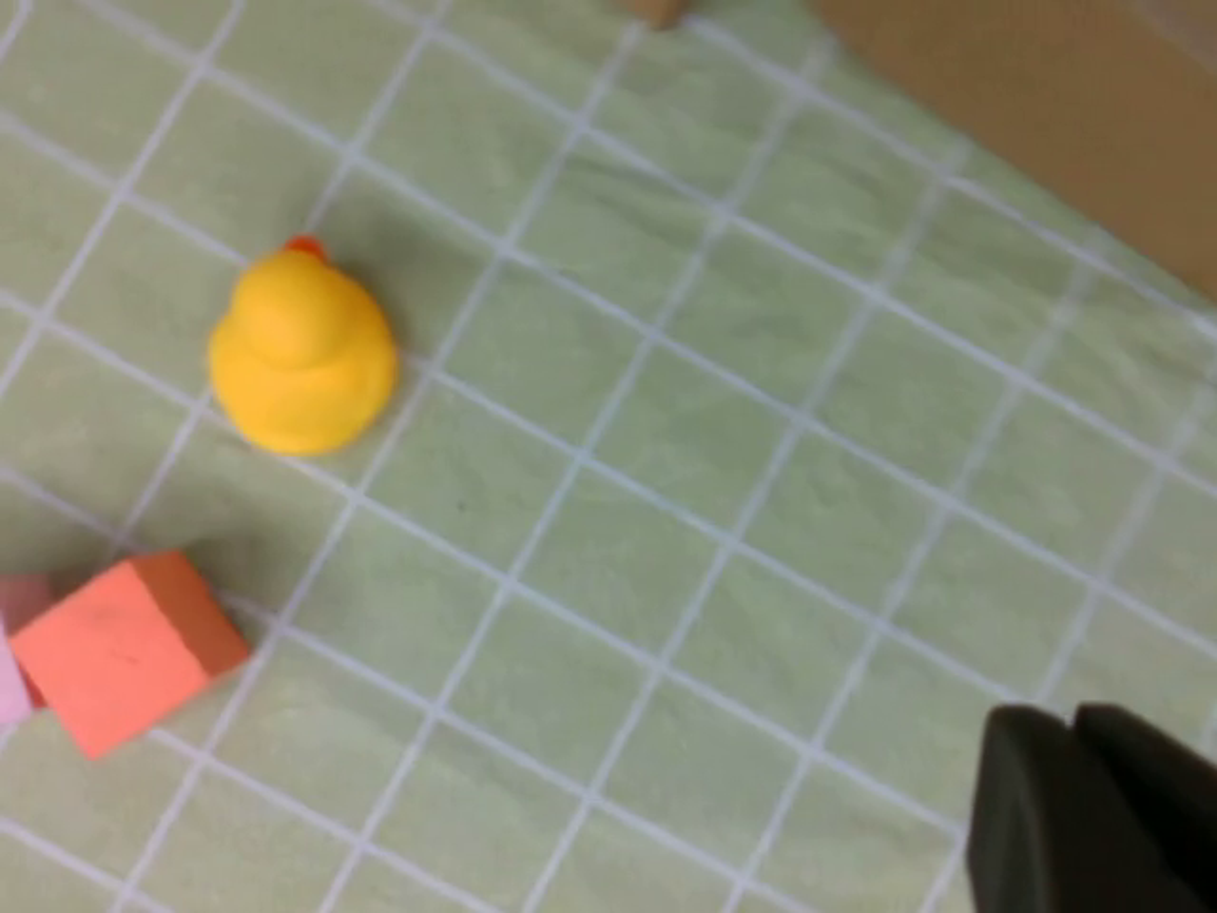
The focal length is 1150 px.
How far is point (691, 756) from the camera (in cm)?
32.6
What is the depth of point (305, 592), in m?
0.323
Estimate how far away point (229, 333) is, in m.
0.301
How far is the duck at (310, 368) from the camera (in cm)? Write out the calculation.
Physical size ≈ 4.9 cm
Edge pixels: (234, 292), (368, 426)
Size in pixels = sqrt((368 - 234)^2 + (426 - 292)^2) = 190 px
Distance = focal length * physical size / size in pixels = 1150 * 4.9 / 190 = 29.7 cm
